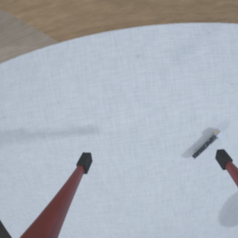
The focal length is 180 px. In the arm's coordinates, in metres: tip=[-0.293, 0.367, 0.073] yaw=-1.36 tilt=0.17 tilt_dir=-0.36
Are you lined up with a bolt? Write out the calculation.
Bolt: at (208, 143)
Where the gripper would land: (144, 131)
Error right in the image ≈ 0.077 m
Error up in the image ≈ -0.017 m
Image right, in the arm's axes = (cos(yaw), sin(yaw)) = (cos(-1.36), sin(-1.36)) = (0.209, -0.978)
Image up, in the arm's axes = (-sin(yaw), cos(yaw)) = (0.978, 0.209)
Move = error right × image right + error up × image up = 0.077 × (0.209, -0.978) + (-0.017) × (0.978, 0.209) = (-0.001, -0.079) m
Goal = tip + move = (-0.293, 0.367) + (-0.001, -0.079) = (-0.294, 0.288) m
Distance to move = √((-0.001)² + (-0.079)²) = 0.079 m
Lined up (within 0.02 m)? 0.079 ≥ 0.02, so no
